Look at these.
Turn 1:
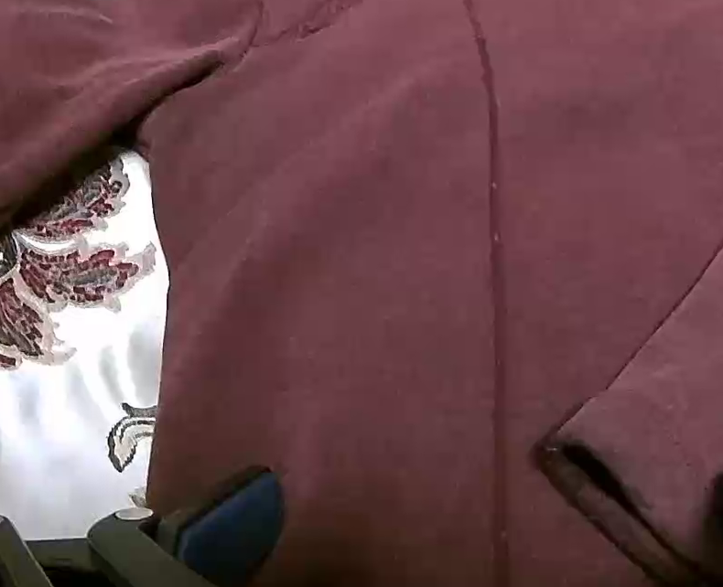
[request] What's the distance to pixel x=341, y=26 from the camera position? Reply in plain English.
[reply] The camera is separated from pixel x=341, y=26 by 29.4 cm.
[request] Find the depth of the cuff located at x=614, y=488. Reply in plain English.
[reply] The cuff located at x=614, y=488 lies at roughly 14.0 cm from the camera.
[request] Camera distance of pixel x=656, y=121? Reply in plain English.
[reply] Pixel x=656, y=121 has a depth from the camera of 21.6 cm.
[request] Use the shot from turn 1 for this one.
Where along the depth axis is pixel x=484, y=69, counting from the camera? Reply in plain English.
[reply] By my estimate, pixel x=484, y=69 is 25.1 cm from the camera.
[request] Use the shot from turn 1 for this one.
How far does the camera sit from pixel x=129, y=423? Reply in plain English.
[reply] By my estimate, pixel x=129, y=423 is 19.3 cm from the camera.
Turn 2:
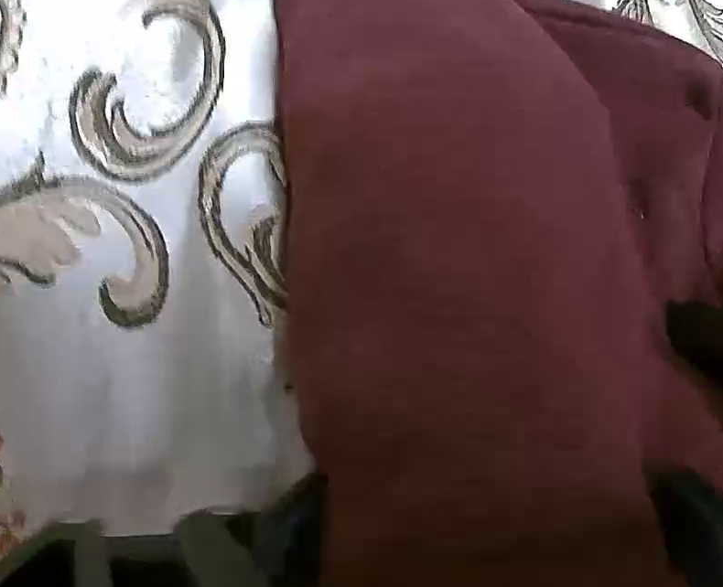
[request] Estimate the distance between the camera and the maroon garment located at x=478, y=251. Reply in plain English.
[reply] Relative to the camera, the maroon garment located at x=478, y=251 sits at a depth of 16.0 cm.
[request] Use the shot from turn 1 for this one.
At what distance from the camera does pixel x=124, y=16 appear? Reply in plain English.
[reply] The depth of pixel x=124, y=16 is 29.1 cm.
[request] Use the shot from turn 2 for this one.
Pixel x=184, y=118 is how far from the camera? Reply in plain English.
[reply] In camera coordinates, pixel x=184, y=118 has a depth of 19.5 cm.
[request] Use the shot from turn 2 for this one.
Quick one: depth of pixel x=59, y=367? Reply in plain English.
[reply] Looking through the camera, pixel x=59, y=367 is about 16.0 cm away.
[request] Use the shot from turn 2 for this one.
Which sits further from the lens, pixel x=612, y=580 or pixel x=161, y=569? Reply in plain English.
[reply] Between pixel x=161, y=569 and pixel x=612, y=580, the greater distance from the camera belongs to pixel x=612, y=580.
